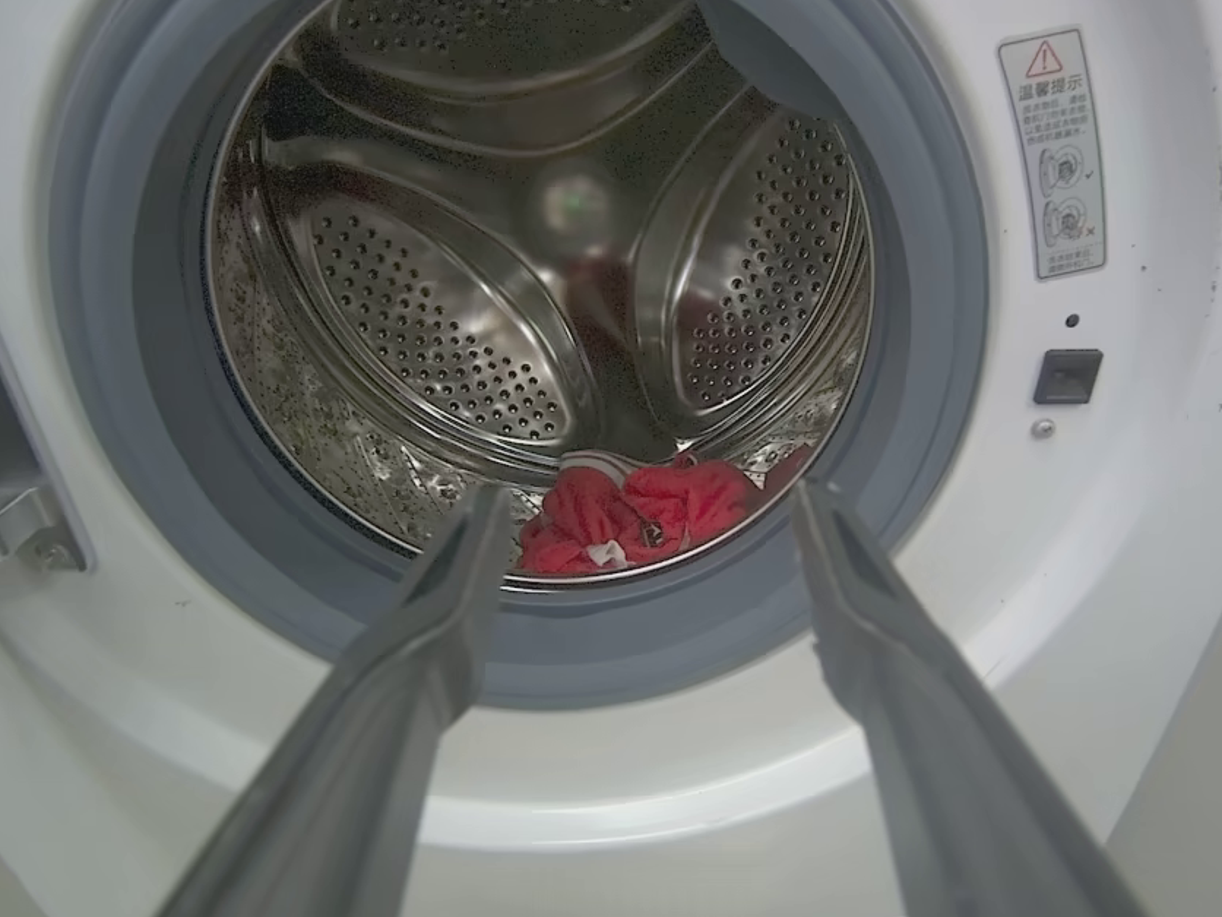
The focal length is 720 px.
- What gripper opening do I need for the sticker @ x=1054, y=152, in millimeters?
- 26 millimeters.
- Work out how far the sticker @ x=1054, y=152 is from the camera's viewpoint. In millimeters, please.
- 240 millimeters.
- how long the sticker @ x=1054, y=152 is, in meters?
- 0.082 meters.
